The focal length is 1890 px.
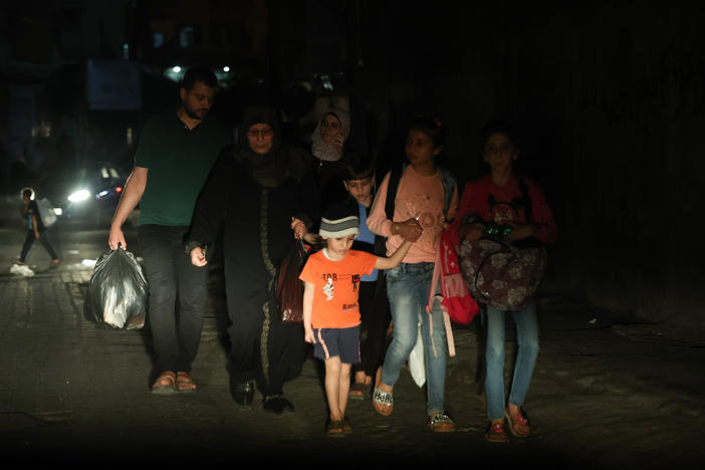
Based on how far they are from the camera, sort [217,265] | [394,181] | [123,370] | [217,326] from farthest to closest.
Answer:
1. [217,265]
2. [217,326]
3. [123,370]
4. [394,181]

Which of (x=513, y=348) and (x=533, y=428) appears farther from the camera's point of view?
(x=513, y=348)

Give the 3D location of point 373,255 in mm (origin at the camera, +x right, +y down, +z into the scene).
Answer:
(128, 128, 11750)

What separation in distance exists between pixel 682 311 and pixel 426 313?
5700 millimetres

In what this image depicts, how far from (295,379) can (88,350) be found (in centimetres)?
269

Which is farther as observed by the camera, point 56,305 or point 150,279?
point 56,305

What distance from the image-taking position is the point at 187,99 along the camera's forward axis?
13.6 metres

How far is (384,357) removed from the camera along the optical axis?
1412cm

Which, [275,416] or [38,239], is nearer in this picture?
[275,416]

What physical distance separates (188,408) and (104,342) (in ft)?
15.9

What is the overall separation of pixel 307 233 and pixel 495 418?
77.0 inches

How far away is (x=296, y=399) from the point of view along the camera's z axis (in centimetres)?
1371

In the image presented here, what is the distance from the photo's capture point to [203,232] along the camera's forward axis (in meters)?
12.8

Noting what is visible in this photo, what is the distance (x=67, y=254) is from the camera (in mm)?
35000

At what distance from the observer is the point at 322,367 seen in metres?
15.8

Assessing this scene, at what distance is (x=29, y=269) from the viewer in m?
29.2

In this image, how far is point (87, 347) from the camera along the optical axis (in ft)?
55.9

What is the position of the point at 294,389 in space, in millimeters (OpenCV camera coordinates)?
(-438, 1168, 14359)

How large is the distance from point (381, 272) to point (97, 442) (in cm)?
283

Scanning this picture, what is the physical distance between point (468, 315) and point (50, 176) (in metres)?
30.6

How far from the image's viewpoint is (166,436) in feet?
37.6

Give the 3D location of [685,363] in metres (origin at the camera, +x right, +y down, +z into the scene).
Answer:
(2.60, 1.00, 14.79)

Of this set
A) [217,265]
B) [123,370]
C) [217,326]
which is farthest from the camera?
[217,265]
